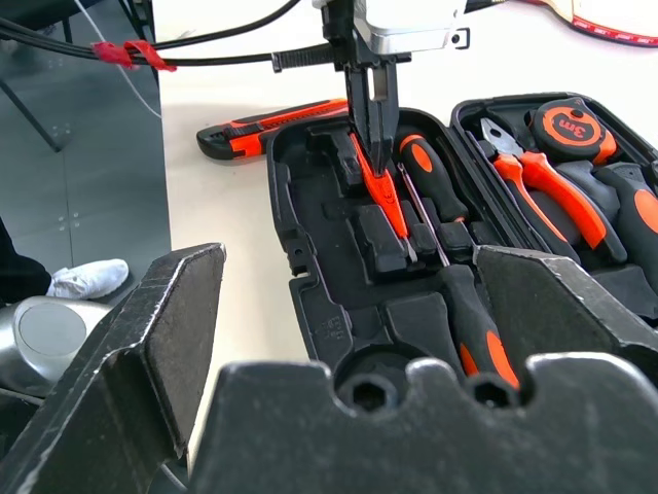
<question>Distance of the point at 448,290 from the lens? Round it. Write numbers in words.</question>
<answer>Nine inches</answer>
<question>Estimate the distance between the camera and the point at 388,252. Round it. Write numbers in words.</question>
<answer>Ten inches</answer>
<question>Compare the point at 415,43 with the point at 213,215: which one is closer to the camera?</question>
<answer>The point at 415,43</answer>
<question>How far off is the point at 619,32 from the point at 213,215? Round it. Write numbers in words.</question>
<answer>Seventeen inches</answer>
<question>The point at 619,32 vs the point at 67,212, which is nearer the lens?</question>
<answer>The point at 619,32</answer>
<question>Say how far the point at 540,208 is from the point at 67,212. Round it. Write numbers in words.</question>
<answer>Fifty-three inches</answer>
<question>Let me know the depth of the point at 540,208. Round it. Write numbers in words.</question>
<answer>Eleven inches</answer>
